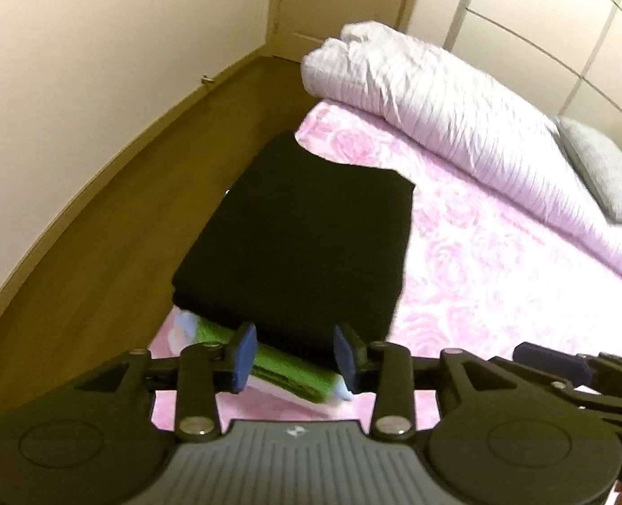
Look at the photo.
I'd like the distance from the camera to the surface at [155, 94].
(a) 4.2 ft (b) 1.7 ft (c) 1.1 ft (d) 2.7 ft
-> (a) 4.2 ft
Could you tell me how far apart the surface at [148, 370] and the surface at [481, 51] really are?
(a) 11.3 ft (b) 3.1 ft (c) 7.4 ft (d) 4.8 ft
-> (c) 7.4 ft
Distance from camera: which is greater, the surface at [455, 51] or the surface at [218, 1]?
(a) the surface at [218, 1] (b) the surface at [455, 51]
-> (b) the surface at [455, 51]
Give me the depth of the surface at [481, 51].
(a) 1.7 ft (b) 9.2 ft (c) 5.2 ft (d) 2.9 ft
-> (c) 5.2 ft
